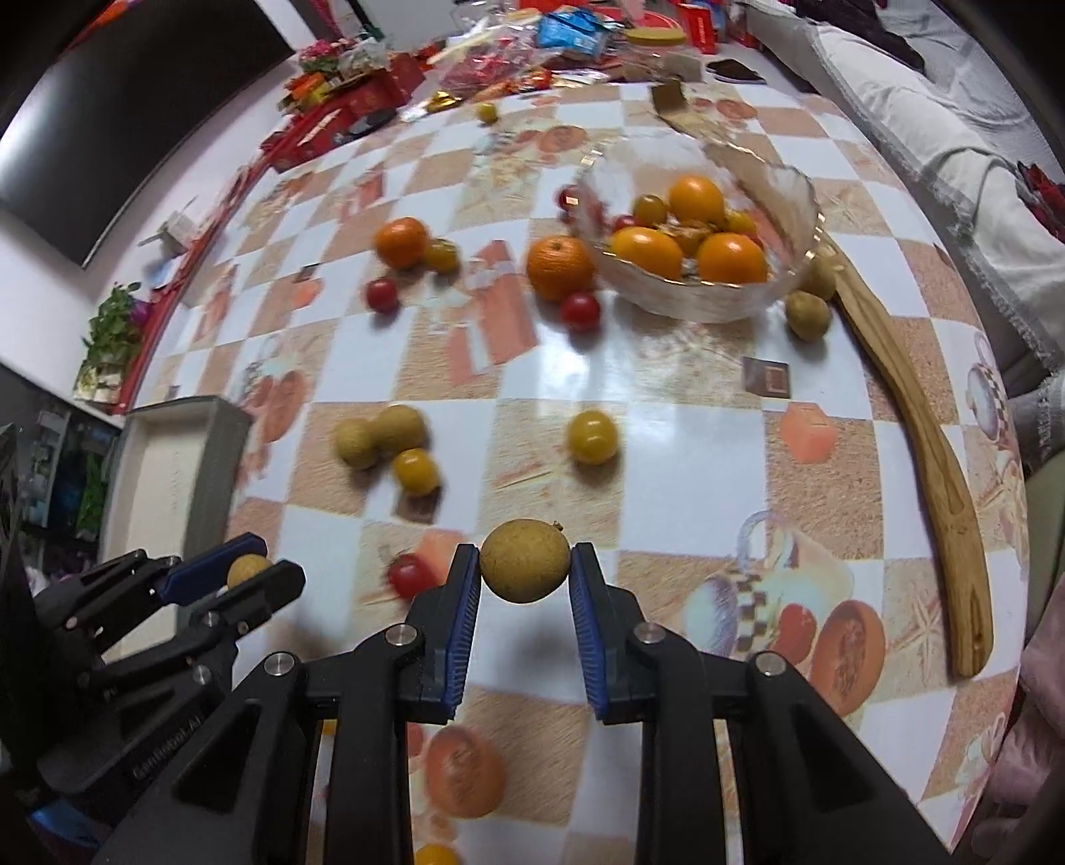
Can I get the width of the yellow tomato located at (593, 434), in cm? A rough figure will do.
2 cm
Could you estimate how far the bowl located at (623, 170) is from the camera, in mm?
186 mm
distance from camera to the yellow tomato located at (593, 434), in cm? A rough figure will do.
16 cm
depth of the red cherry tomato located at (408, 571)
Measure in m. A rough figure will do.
0.16 m
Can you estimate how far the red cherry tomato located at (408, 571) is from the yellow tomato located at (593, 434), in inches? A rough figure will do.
4 in
